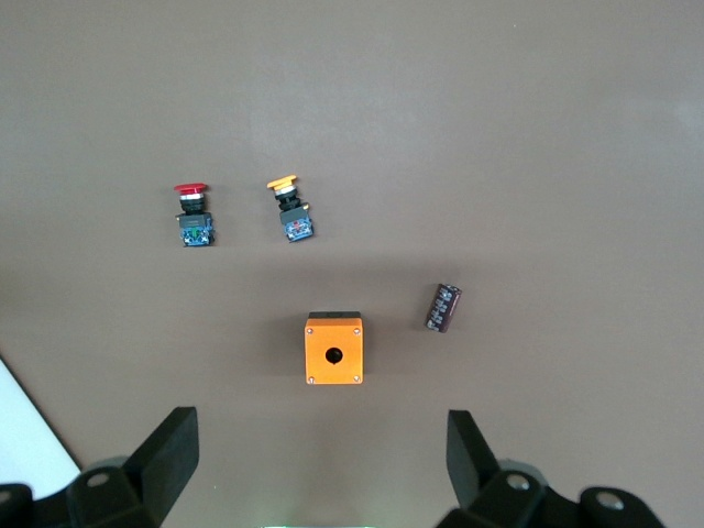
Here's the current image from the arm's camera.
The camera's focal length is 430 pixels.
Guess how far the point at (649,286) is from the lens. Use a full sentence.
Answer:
In this image, the depth of the point at (649,286) is roughly 23.4 inches.
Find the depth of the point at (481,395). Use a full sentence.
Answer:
The range from the camera to the point at (481,395) is 24.4 inches.
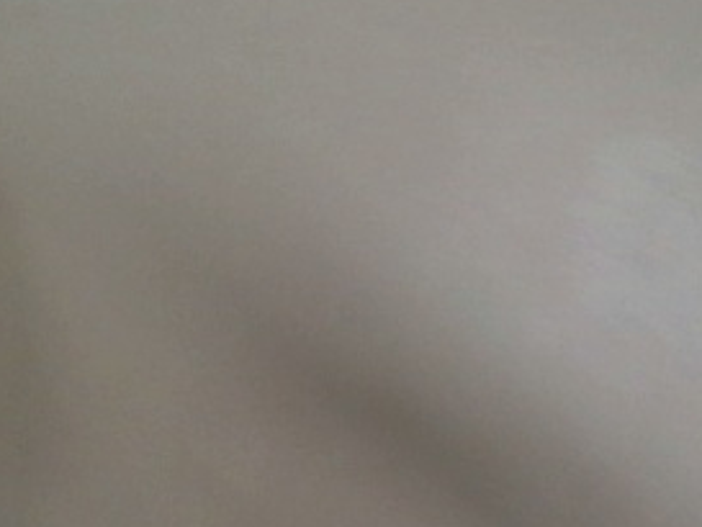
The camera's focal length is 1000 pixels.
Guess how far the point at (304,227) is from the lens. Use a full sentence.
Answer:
In this image, the depth of the point at (304,227) is roughly 19.2 inches.
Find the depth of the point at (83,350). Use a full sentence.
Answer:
The range from the camera to the point at (83,350) is 20.0 inches.
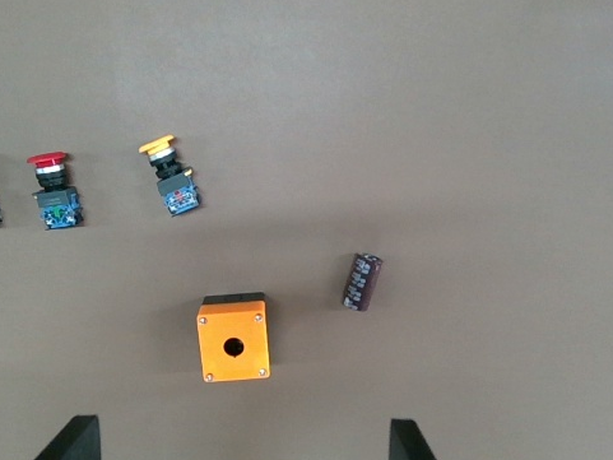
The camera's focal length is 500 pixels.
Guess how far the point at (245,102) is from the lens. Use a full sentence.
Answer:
In this image, the depth of the point at (245,102) is roughly 20.8 inches.
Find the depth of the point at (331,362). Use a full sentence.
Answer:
The range from the camera to the point at (331,362) is 23.6 inches.
